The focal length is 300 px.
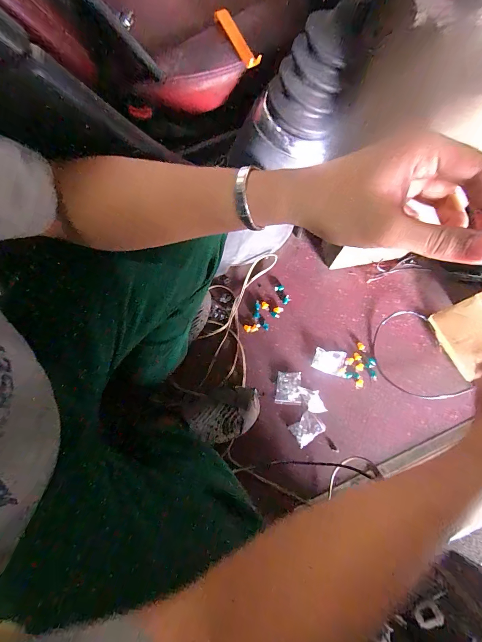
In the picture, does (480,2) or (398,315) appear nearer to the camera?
(480,2)

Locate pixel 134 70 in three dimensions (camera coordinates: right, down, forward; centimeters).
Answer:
(-17.4, -40.8, 49.2)

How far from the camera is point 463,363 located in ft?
2.379

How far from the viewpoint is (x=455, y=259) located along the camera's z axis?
19.7 cm

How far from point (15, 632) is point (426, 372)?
2.585 ft

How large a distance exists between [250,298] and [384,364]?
0.362m

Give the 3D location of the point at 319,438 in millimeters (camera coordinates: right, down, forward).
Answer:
(174, 262, 674)

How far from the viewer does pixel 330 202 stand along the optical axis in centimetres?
20.7

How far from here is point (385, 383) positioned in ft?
2.335

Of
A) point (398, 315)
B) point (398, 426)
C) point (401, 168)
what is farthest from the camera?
point (398, 315)

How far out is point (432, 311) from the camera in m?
0.751

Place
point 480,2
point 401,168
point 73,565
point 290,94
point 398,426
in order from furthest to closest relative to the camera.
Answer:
1. point 398,426
2. point 290,94
3. point 480,2
4. point 73,565
5. point 401,168

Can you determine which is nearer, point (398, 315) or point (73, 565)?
point (73, 565)

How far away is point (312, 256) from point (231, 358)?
0.340 meters

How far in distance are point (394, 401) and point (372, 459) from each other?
0.144 m

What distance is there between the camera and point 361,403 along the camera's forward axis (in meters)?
0.702

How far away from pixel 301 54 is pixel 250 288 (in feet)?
1.497

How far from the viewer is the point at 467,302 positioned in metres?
0.698

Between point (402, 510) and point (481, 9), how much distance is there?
2.371 ft

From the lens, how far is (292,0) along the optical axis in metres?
0.658

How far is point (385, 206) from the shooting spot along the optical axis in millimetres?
198

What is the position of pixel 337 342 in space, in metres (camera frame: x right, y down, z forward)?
(0.237, 0.053, 0.744)

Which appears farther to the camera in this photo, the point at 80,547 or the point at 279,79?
the point at 279,79
